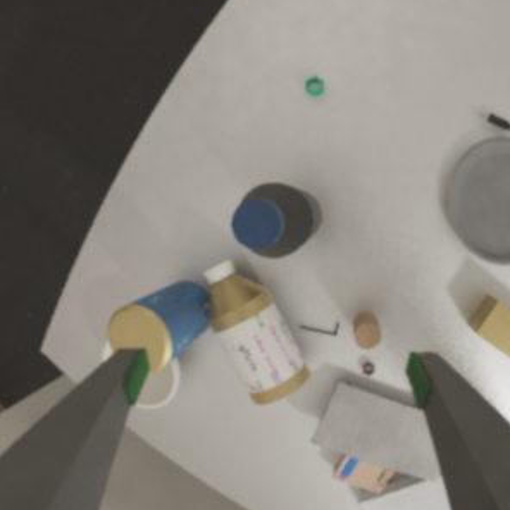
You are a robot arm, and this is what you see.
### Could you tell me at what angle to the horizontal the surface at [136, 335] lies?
roughly 0°

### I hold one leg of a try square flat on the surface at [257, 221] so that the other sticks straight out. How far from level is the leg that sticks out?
roughly 90°

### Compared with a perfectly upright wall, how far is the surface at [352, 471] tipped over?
roughly 89°

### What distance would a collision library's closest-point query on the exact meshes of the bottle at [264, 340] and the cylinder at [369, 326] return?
roughly 5.7 cm

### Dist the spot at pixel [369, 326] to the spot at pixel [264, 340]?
roughly 10.1 cm

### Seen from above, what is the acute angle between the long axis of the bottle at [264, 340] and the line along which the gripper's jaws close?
roughly 62°

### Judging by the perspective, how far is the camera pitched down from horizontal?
roughly 75°

